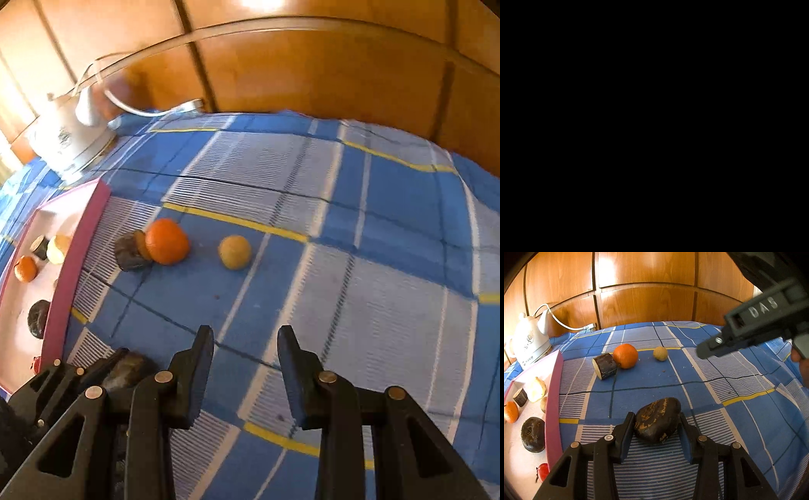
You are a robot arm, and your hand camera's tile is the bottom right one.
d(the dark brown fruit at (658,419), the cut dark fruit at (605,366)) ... 4.4 inches
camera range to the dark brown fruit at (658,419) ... 3.5 inches
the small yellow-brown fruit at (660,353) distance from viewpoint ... 7.8 inches
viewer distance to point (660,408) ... 3.8 inches
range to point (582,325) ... 14.2 inches
